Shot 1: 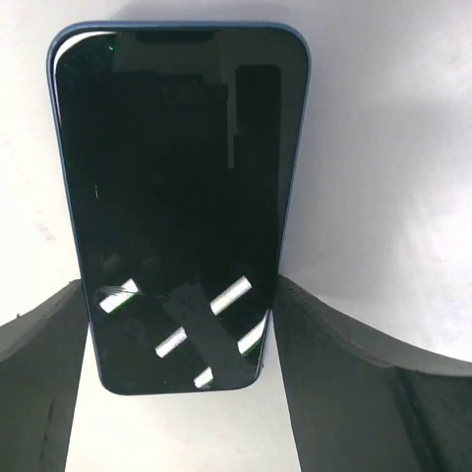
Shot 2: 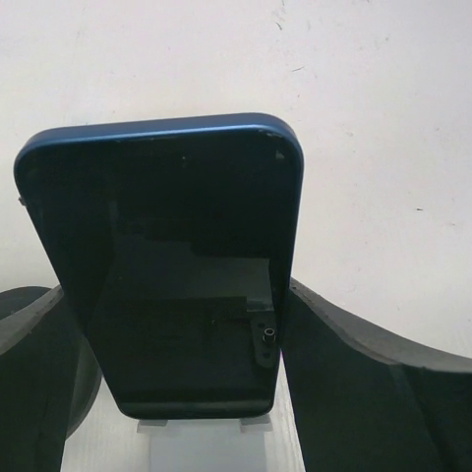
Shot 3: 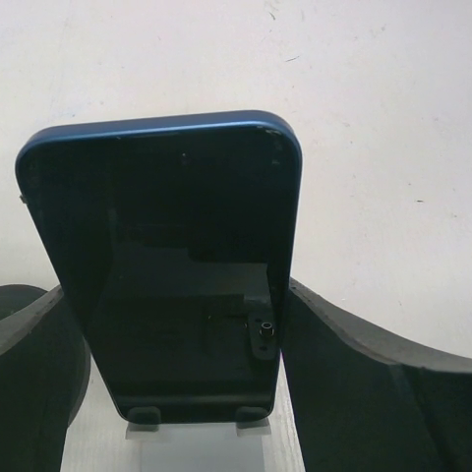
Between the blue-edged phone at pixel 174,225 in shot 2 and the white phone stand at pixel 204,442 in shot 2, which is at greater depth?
The white phone stand.

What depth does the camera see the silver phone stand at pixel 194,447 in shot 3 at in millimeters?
Around 212 millimetres.

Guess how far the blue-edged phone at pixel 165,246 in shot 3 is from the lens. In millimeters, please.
Around 112 millimetres.

